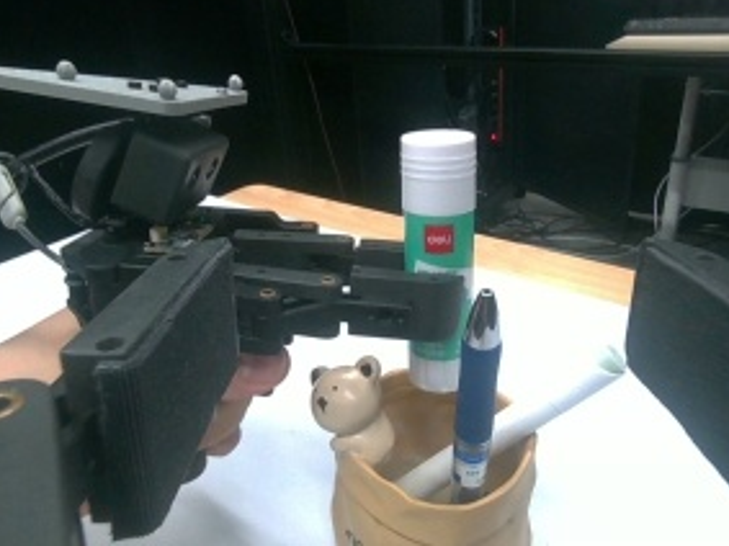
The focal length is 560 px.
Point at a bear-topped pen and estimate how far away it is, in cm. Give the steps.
Location: (351, 405)
Opposite edges: (340, 367), (361, 457)
Size in pixels = sqrt((361 - 340)**2 + (457 - 367)**2) = 92 px
Actual size ~ 3.4 cm
Depth = focal length * actual size / size in pixels = 560 * 3.4 / 92 = 20.7 cm
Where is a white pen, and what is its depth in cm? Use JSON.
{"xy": [529, 423], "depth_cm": 19.7}
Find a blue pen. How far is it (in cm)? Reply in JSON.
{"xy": [477, 392], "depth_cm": 16.0}
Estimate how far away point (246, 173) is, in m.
1.544
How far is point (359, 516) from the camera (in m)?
0.212
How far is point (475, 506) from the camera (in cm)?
18.4
